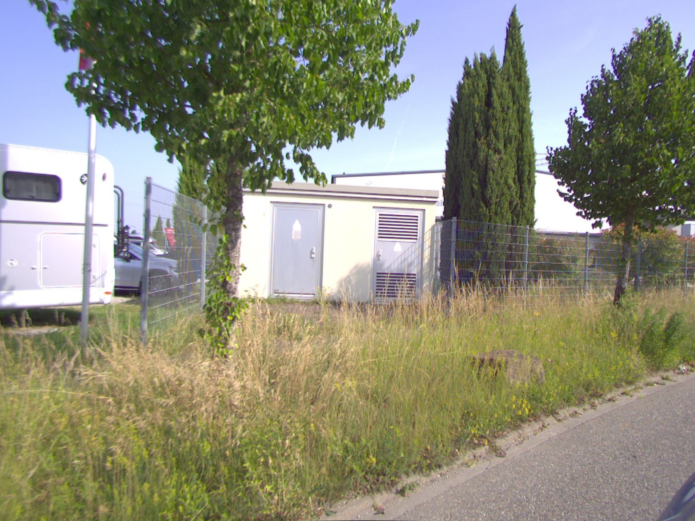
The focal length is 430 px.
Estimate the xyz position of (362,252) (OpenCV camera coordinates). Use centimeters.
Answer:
(38, -17, 1032)

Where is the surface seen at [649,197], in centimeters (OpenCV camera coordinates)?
(508, -102, 704)

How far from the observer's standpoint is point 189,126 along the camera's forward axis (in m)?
2.84

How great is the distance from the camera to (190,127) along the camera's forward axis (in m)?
2.78

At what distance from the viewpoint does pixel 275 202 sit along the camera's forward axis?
402 inches

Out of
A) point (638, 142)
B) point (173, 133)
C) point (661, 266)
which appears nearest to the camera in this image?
point (173, 133)

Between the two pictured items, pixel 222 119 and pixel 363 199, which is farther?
pixel 363 199

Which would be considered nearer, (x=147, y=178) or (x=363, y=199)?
(x=147, y=178)

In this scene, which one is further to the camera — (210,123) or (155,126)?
(155,126)

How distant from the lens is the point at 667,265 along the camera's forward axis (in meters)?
13.7

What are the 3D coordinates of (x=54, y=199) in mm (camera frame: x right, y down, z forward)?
(-4642, -932, 7023)

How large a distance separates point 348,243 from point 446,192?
11.9 ft

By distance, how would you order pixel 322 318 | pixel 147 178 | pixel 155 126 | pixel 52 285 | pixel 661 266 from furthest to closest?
1. pixel 661 266
2. pixel 322 318
3. pixel 52 285
4. pixel 147 178
5. pixel 155 126

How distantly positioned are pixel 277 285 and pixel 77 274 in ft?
13.5

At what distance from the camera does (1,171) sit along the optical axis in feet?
21.9

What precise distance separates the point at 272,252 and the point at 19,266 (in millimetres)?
4728

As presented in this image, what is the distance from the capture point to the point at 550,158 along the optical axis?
784cm

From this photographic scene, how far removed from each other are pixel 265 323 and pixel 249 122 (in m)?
5.41

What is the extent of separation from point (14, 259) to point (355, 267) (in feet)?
20.8

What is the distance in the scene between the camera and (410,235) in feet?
34.1

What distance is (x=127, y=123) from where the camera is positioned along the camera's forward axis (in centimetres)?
360

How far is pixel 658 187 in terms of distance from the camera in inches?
262

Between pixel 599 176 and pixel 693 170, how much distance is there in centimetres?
162
